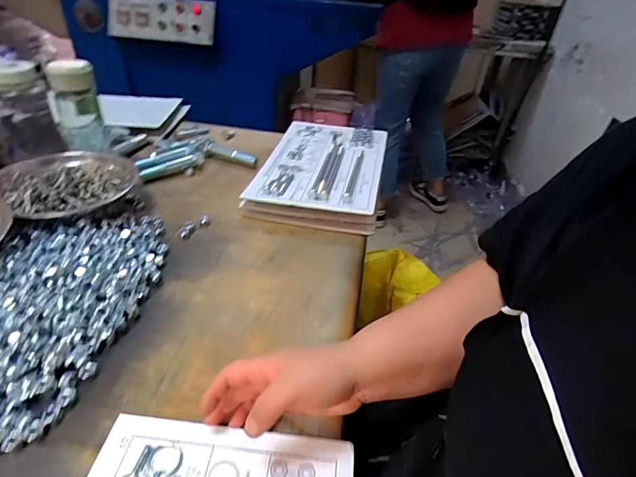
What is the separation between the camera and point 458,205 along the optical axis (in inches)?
90.04

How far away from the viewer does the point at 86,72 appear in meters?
0.698

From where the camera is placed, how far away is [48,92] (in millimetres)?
707

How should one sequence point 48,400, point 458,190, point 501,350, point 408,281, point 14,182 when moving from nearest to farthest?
point 501,350, point 48,400, point 14,182, point 408,281, point 458,190

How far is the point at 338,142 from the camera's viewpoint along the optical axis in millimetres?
883

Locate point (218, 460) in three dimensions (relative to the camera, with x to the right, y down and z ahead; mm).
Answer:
(-89, 198, 368)

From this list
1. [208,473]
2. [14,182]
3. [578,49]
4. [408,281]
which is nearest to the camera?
[208,473]

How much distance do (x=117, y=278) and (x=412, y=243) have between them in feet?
5.252

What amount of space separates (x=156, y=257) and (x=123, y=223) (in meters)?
0.106

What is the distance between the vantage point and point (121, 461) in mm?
363

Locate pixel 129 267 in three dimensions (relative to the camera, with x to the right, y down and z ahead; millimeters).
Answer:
(-253, 39, 553)

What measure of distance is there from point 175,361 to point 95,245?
0.732ft

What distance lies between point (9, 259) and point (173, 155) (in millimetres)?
416

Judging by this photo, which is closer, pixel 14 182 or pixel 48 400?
pixel 48 400

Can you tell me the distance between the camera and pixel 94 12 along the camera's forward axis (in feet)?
5.788

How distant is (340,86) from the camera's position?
2376 mm

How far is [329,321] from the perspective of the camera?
20.44 inches

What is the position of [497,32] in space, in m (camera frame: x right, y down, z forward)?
(0.849, -0.973, 1.942)

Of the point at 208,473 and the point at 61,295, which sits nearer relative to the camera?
the point at 208,473

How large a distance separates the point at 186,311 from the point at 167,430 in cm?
16.8

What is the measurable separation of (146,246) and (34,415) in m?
0.271

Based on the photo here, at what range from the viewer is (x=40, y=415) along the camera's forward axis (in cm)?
39.1

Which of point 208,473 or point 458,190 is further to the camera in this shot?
point 458,190
